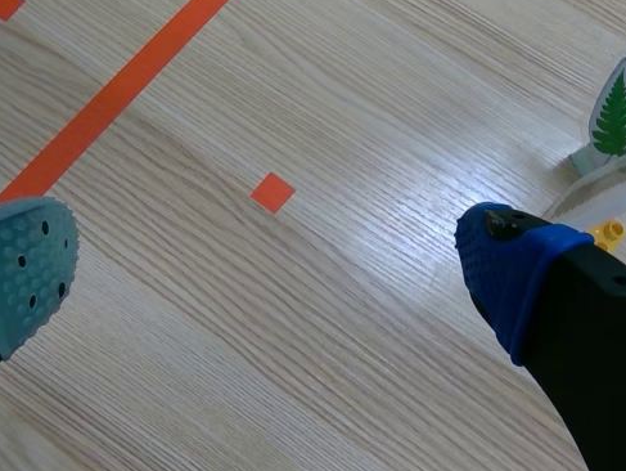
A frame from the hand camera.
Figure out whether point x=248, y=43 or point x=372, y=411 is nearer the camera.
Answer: The nearer one is point x=372, y=411.
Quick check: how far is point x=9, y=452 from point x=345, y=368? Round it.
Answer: I'd say 18 centimetres.
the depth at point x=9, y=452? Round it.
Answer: Depth: 26 centimetres.
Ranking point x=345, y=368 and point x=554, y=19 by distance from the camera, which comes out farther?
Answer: Point x=554, y=19 is the farther one.
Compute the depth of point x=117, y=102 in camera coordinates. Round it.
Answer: It's about 31 centimetres away.
